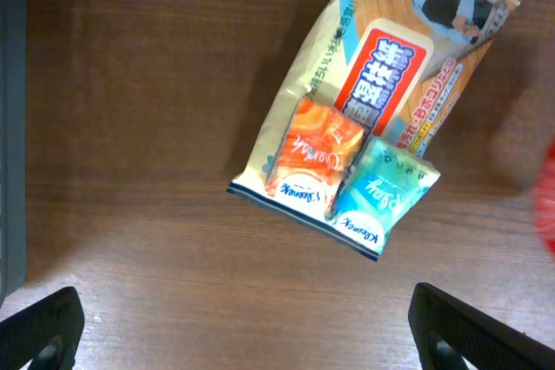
> Measured side to side, is the orange sachet at pixel (322, 143) larger than 78 mm? Reply YES or NO.
NO.
> Give me the depth of the orange sachet at pixel (322, 143). A rough figure will do.
~241 mm.
> From the image, estimate how long the orange sachet at pixel (322, 143) really is. A rough figure will do.
~77 mm.
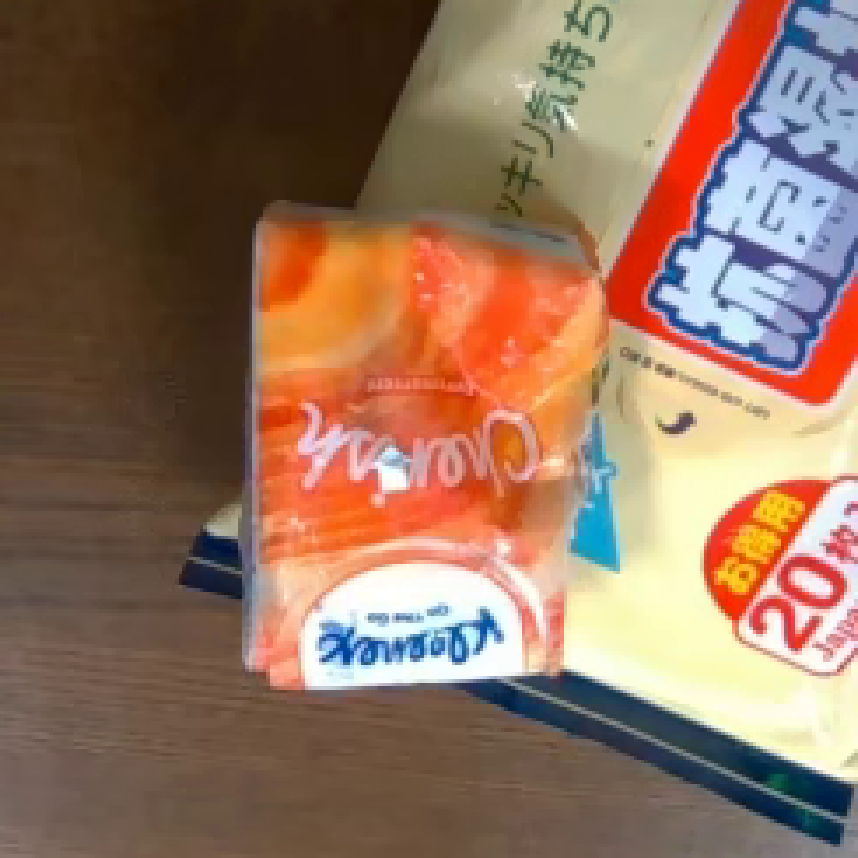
> Measured side to side, is the small orange packet at pixel (429, 320) larger than 30 mm? Reply YES or NO.
YES.
> Give me the depth of the small orange packet at pixel (429, 320). A rough figure will do.
~168 mm.
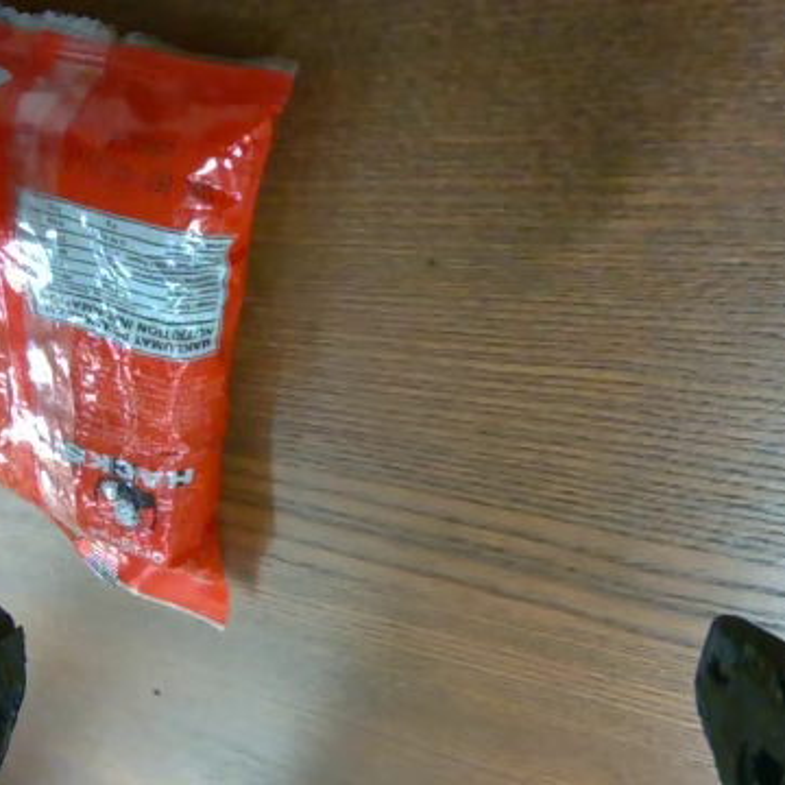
> Give me the depth of the red snack bag at pixel (62, 142). A rough figure will do.
~135 mm.
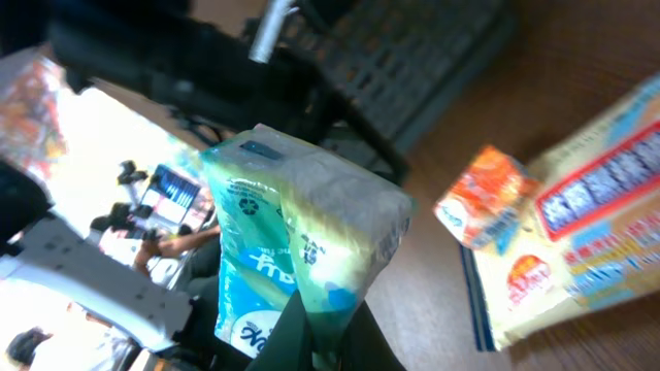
> Give me the depth of the small orange packet at pixel (477, 209). A rough figure will do.
~262 mm.
